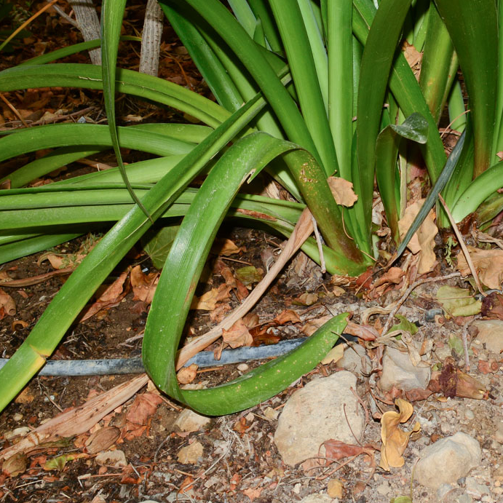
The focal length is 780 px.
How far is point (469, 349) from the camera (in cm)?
86.8
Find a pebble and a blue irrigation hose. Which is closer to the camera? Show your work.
Pebble: pixel (319, 417), depth ≈ 81.2 cm
Blue irrigation hose: pixel (62, 364), depth ≈ 94.0 cm
Compare the depths: 81.2 < 94.0
Closer: pebble
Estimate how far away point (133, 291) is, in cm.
106.3
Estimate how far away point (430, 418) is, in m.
0.81
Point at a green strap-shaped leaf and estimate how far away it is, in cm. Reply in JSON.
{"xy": [189, 278], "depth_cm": 74.2}
